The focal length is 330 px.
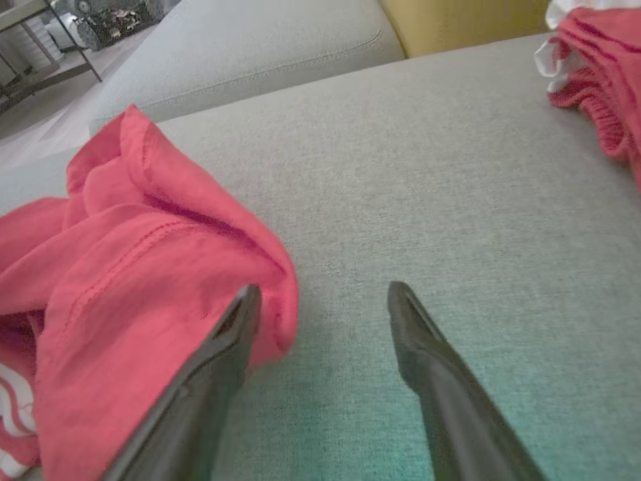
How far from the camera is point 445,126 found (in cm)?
22.9

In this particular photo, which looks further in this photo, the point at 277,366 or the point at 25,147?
the point at 25,147

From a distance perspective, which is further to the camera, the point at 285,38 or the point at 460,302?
the point at 285,38

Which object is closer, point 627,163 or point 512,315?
point 512,315

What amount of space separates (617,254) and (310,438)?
15.5 centimetres

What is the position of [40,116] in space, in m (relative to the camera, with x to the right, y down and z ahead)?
(-1.609, -0.713, 1.883)

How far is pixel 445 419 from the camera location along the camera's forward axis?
0.220ft

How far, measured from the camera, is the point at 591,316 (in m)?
0.128

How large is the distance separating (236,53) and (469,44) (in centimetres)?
34.8

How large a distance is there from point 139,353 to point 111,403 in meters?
0.016

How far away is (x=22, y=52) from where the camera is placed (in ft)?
8.192

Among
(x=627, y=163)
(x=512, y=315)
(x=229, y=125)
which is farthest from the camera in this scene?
(x=229, y=125)

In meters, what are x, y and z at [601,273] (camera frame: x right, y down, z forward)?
(0.122, 0.014, 0.139)

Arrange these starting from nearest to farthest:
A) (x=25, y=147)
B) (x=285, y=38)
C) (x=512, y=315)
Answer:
(x=512, y=315) → (x=285, y=38) → (x=25, y=147)

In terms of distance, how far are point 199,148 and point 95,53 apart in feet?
10.630

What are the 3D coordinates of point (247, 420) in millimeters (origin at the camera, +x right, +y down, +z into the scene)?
(-31, 76, 132)

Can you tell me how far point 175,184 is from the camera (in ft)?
0.450

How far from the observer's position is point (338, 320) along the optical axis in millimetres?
150

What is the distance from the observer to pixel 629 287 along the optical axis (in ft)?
0.434

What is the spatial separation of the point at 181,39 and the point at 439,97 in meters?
0.571

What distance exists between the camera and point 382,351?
137 mm

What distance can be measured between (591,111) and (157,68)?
62.8 centimetres

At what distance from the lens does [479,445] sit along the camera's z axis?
59 mm
